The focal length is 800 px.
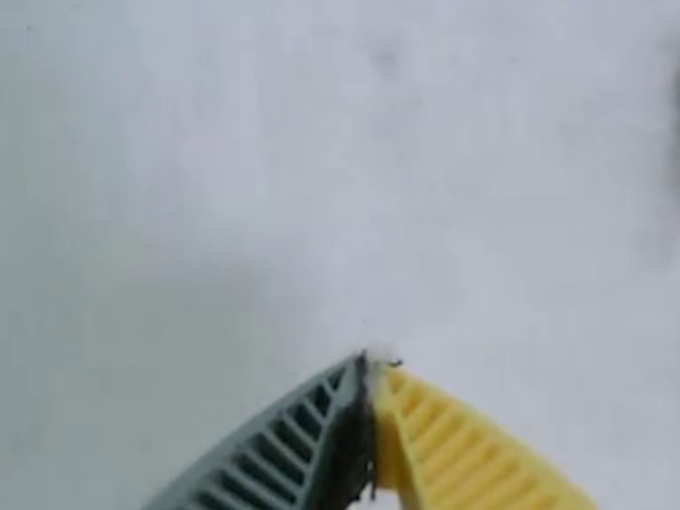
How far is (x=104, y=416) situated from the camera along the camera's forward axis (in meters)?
0.190

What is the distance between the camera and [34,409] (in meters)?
0.194

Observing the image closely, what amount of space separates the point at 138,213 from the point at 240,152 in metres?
0.028

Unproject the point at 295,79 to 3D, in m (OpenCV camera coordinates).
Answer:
(-0.010, -0.041, 0.191)

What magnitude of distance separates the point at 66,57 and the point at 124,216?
0.042 metres

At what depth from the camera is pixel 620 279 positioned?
0.170 m

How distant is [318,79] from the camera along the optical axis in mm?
190

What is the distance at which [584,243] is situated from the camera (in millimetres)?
172

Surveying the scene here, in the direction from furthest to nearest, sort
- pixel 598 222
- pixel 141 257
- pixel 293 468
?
pixel 141 257 → pixel 598 222 → pixel 293 468

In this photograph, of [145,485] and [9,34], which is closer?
[145,485]

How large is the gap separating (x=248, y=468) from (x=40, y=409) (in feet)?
0.340

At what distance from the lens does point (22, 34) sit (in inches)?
8.16

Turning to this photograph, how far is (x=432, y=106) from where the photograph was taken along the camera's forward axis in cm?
18.3

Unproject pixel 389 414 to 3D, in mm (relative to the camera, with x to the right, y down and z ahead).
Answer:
(7, 23, 115)

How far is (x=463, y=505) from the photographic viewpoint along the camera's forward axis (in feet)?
0.321

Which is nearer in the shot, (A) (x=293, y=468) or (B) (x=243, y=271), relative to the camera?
(A) (x=293, y=468)

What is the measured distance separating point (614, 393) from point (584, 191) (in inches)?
1.75

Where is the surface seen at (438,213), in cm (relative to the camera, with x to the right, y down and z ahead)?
(2.2, -0.9, 18.0)

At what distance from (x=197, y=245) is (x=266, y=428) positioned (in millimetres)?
86

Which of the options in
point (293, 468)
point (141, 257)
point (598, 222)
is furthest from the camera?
point (141, 257)

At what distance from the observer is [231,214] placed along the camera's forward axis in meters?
0.190

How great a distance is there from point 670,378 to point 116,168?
13.5 centimetres

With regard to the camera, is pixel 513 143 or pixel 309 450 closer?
pixel 309 450
